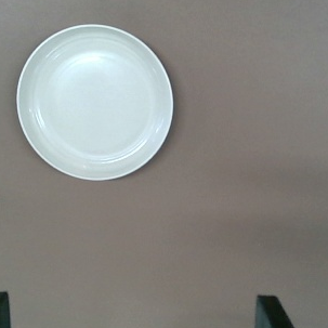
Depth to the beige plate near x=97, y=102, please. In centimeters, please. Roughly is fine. It's 55 cm away.
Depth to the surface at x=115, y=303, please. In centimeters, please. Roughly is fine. It's 63 cm away.
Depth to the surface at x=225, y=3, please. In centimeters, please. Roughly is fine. It's 53 cm away.
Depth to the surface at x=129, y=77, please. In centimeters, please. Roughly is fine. It's 54 cm away.
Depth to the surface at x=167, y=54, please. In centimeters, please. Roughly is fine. It's 54 cm away.
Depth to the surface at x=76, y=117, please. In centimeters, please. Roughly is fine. It's 55 cm away.
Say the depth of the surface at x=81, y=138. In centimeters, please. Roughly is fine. Depth: 56 cm.
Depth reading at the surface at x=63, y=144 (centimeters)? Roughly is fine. 56 cm, roughly.
